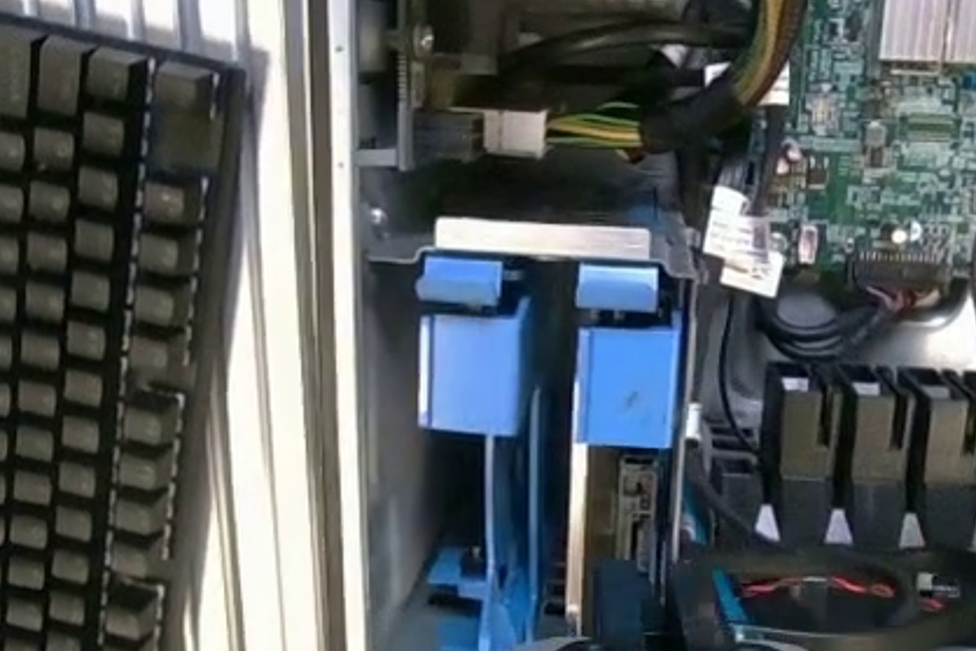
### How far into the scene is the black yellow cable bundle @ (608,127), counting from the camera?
approximately 25.1 centimeters

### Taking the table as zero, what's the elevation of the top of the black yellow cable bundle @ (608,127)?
approximately 9.5 centimeters

